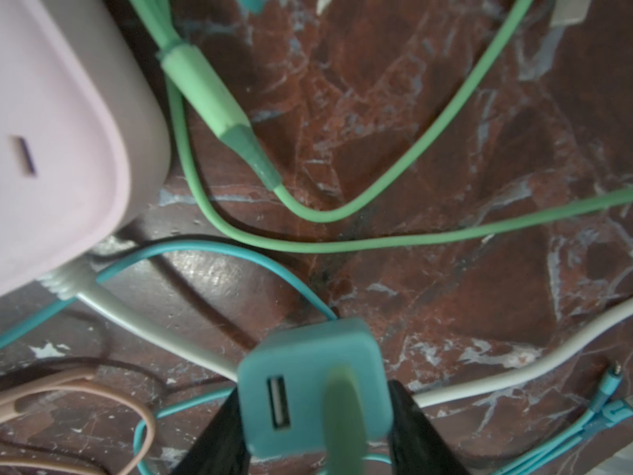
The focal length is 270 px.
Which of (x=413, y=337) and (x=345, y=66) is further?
(x=413, y=337)

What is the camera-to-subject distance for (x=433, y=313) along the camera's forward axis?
131 mm

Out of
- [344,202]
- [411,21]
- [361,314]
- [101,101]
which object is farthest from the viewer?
[361,314]

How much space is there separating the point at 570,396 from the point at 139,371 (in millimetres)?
262

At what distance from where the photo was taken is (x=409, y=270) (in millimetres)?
118

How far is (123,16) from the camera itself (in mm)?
71

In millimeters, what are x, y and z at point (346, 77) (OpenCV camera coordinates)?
(9, -46, 82)

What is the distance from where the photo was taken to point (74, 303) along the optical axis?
107 millimetres

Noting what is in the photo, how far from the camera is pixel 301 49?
78 mm

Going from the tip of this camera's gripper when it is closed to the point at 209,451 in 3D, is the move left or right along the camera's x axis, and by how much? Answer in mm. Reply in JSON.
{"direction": "left", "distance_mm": 24}

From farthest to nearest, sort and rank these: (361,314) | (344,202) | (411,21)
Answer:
(361,314) > (344,202) > (411,21)

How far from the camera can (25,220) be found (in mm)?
61

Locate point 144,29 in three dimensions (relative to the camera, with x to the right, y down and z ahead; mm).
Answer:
(-47, -53, 73)

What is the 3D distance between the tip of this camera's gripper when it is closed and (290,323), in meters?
0.03

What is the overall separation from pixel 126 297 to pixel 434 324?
0.14m

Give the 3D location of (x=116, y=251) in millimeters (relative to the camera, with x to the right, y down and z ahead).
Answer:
(-74, 5, 98)

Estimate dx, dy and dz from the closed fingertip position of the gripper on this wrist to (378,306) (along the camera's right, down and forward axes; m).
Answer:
(0.030, -0.021, 0.031)

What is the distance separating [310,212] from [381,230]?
0.03m

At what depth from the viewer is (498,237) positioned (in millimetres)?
115

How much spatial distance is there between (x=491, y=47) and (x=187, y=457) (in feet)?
0.43

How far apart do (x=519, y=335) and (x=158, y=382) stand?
0.619ft

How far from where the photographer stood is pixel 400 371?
0.482ft

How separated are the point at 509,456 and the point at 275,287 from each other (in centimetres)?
23.7

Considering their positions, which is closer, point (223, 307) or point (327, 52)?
point (327, 52)

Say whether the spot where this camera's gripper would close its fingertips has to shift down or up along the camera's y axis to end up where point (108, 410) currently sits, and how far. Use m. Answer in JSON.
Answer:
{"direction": "down", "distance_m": 0.032}

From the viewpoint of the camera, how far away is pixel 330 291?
118 millimetres
